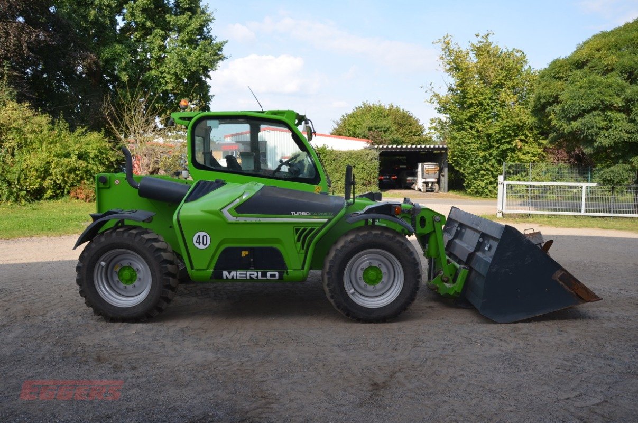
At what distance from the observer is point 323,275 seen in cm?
566

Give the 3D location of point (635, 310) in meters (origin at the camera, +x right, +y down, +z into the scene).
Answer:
(3.58, 1.11, 6.45)

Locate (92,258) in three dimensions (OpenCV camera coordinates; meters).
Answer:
(-2.28, 0.47, 5.75)

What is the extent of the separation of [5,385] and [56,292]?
341cm

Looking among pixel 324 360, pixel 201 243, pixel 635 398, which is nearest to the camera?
pixel 635 398

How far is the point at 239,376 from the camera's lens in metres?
4.37

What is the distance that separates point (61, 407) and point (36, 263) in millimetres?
6643

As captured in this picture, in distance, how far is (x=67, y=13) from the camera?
27.4 m

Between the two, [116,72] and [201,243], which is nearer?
[201,243]

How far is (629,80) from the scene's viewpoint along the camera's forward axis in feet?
59.9

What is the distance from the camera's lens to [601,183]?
17703 mm

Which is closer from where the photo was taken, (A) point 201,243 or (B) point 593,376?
(B) point 593,376

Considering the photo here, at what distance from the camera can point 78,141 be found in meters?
21.7

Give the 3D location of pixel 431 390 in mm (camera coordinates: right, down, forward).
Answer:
(809, 1286, 4102)

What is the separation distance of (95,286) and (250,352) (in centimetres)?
194

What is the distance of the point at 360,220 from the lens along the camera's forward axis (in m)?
5.80

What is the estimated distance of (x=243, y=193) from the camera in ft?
18.6

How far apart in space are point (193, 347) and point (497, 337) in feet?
9.19

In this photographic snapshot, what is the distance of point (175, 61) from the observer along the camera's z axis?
2911cm

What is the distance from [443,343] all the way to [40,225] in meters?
12.5

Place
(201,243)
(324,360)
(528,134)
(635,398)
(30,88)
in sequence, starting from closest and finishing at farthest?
1. (635,398)
2. (324,360)
3. (201,243)
4. (30,88)
5. (528,134)

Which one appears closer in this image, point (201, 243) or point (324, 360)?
point (324, 360)

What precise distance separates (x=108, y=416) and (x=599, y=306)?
17.9 ft
